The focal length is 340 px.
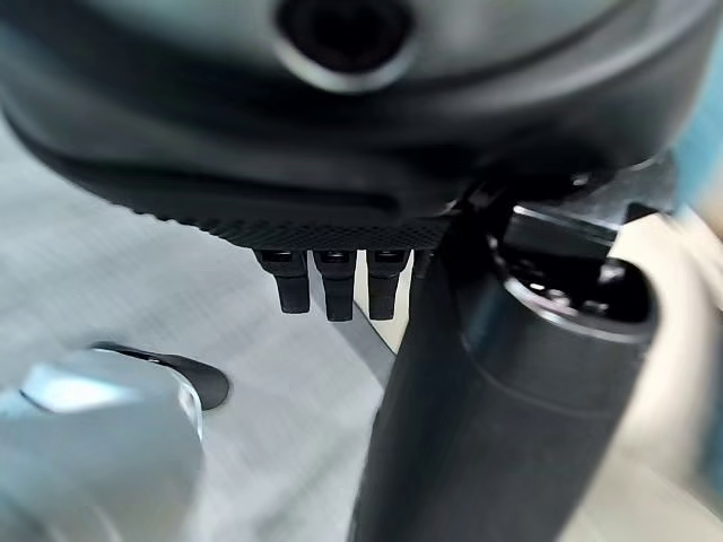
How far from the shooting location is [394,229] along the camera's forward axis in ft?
0.273

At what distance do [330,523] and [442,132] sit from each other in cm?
63.4

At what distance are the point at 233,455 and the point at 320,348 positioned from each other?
207 millimetres

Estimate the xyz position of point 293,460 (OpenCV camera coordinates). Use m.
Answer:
(-0.134, 0.279, 0.544)

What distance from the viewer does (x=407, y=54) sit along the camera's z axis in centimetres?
5.2

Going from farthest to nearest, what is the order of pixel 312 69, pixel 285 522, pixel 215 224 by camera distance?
pixel 285 522, pixel 215 224, pixel 312 69

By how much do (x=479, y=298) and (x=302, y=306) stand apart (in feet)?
0.440

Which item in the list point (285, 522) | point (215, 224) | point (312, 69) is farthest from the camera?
point (285, 522)

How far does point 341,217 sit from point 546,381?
0.165 feet

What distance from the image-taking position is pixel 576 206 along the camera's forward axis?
61 millimetres

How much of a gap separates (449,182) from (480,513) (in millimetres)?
68

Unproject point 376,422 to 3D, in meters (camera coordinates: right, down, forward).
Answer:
(0.000, 0.037, 0.091)

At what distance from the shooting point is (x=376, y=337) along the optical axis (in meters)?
0.652

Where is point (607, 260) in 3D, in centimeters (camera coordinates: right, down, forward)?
(4.2, -0.4, 6.3)

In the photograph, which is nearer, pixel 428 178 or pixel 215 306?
pixel 428 178

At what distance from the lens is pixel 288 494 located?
0.530 metres

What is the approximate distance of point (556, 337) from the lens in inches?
2.38

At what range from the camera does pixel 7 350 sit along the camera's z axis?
1.526ft

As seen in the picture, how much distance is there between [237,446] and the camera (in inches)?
20.56

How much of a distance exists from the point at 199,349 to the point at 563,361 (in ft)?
1.902

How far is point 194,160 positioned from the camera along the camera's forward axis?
0.191 feet

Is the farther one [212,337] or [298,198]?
[212,337]

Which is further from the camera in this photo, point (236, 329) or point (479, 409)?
point (236, 329)
